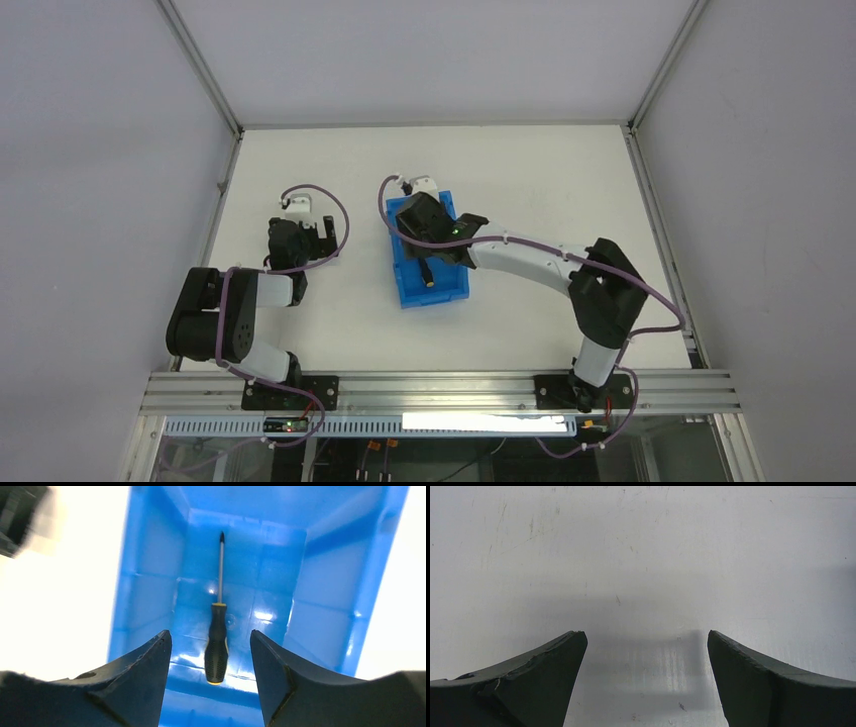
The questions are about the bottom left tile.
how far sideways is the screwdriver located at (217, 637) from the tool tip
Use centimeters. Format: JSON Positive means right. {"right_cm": 0.5}
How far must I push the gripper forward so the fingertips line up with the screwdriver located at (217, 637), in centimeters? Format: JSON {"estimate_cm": 3.5}
